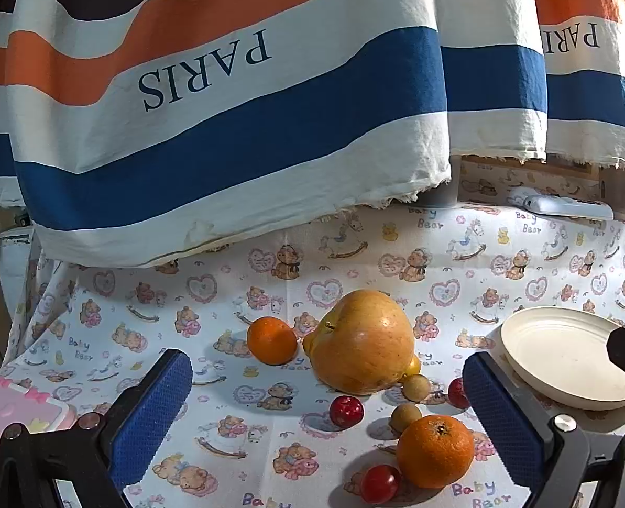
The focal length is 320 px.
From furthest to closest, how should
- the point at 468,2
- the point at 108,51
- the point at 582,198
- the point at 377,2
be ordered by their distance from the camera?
the point at 582,198, the point at 108,51, the point at 468,2, the point at 377,2

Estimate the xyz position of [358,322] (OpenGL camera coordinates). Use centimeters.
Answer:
(3.3, -4.9, -22.7)

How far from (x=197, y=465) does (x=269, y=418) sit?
7.2 cm

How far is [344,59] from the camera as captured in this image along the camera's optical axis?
0.703 feet

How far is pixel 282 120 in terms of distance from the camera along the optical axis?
0.241 meters

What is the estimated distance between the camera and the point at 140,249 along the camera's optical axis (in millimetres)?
251

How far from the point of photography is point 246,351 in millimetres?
326

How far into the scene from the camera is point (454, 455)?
14.7cm

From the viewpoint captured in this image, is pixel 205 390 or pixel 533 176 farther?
pixel 533 176

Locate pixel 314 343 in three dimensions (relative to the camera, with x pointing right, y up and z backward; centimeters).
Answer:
(0.1, -7.0, -24.8)

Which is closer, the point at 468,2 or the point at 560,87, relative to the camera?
the point at 468,2

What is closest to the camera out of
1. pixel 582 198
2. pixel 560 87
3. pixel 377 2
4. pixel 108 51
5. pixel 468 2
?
pixel 377 2

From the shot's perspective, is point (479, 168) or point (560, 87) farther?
point (479, 168)

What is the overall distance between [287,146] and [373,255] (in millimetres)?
141

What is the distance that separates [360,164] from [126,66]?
0.227 meters

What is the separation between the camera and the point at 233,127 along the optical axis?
9.73 inches

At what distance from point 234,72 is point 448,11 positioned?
0.214 metres

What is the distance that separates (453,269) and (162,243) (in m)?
0.292

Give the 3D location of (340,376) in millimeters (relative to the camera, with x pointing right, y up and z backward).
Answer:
(21, -92, -228)

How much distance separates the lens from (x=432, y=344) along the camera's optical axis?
0.326 m

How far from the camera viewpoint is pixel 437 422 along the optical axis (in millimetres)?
171

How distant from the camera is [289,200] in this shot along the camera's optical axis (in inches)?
9.87

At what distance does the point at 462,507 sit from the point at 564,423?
143 mm
